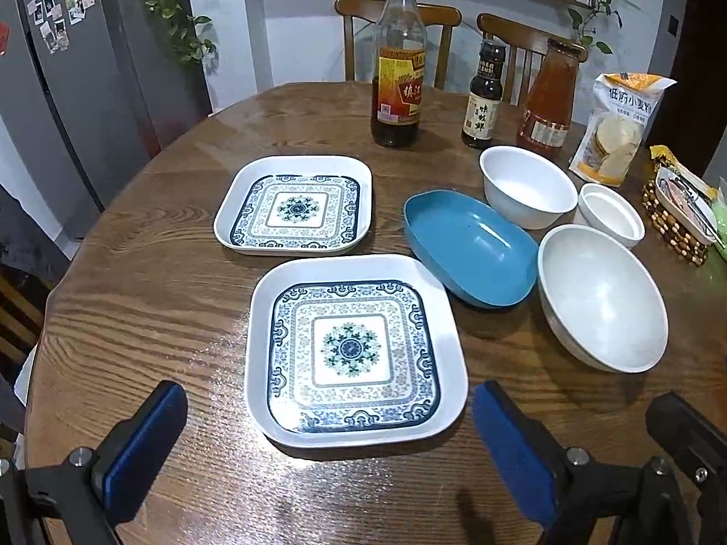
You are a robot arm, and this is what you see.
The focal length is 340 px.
<question>Would lifting the grey fridge near x=90, y=90 straight up in the picture leave it on the right side of the image? Return JSON.</question>
<answer>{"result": "no"}</answer>
<question>Would shoving the grey fridge near x=90, y=90 leftward bring it closer to the middle of the picture? Return JSON.</question>
<answer>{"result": "no"}</answer>
